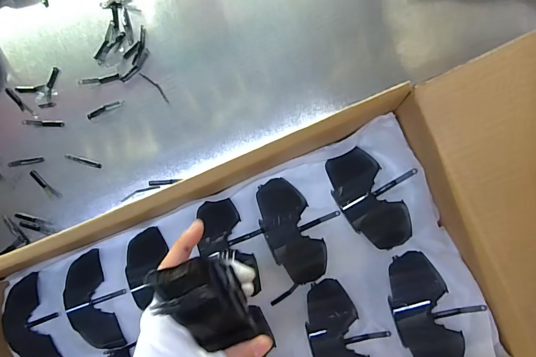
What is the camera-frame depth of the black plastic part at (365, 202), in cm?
45.1
